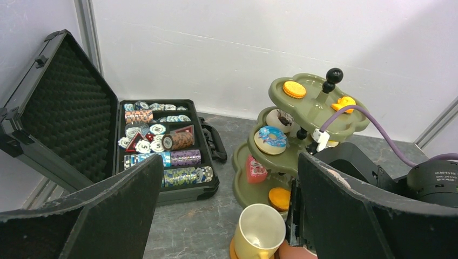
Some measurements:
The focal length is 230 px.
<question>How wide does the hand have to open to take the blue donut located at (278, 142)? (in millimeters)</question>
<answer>60 millimeters</answer>
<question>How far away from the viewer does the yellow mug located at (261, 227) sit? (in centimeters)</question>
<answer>44.5 centimeters</answer>
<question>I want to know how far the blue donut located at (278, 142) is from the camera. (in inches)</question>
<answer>19.0 inches</answer>
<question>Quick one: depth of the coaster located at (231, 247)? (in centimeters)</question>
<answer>44.9 centimeters</answer>
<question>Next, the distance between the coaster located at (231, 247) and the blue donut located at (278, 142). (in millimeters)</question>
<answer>227 millimeters</answer>
